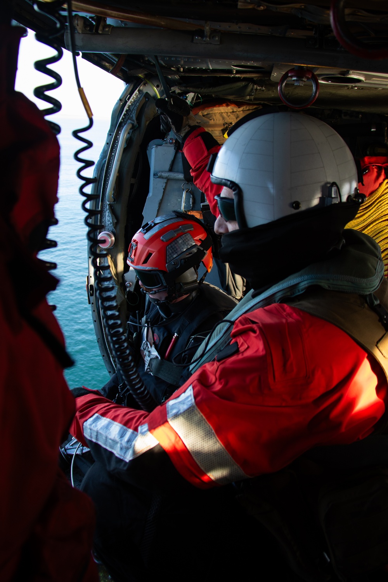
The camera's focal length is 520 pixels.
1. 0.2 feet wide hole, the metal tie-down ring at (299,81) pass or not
no
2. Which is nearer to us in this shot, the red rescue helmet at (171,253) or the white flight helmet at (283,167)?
white flight helmet
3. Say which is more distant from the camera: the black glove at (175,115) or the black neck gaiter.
black glove
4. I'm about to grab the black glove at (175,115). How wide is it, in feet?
0.4
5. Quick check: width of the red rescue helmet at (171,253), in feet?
0.8
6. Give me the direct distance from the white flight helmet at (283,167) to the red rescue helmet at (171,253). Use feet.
2.0
